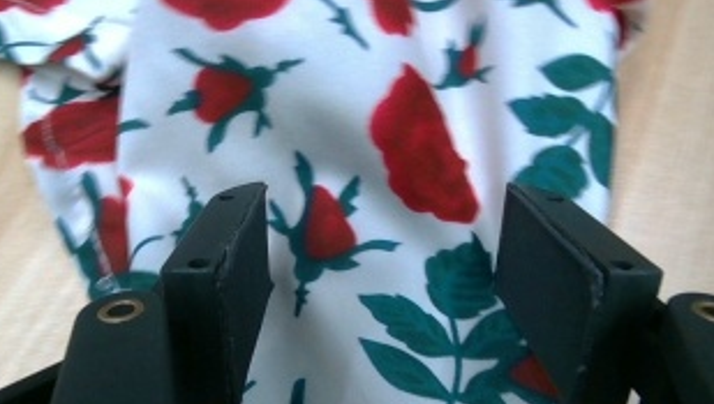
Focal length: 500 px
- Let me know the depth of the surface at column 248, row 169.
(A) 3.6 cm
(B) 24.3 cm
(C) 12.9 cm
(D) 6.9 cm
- C
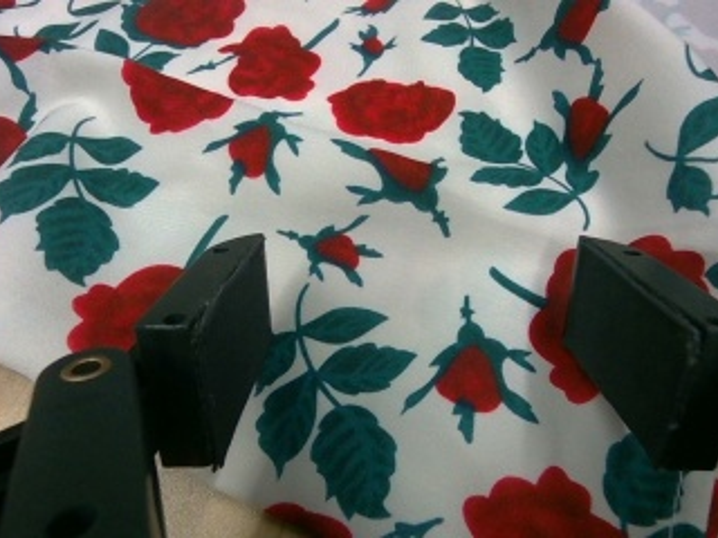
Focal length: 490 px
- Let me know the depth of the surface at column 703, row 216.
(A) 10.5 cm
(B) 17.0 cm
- A
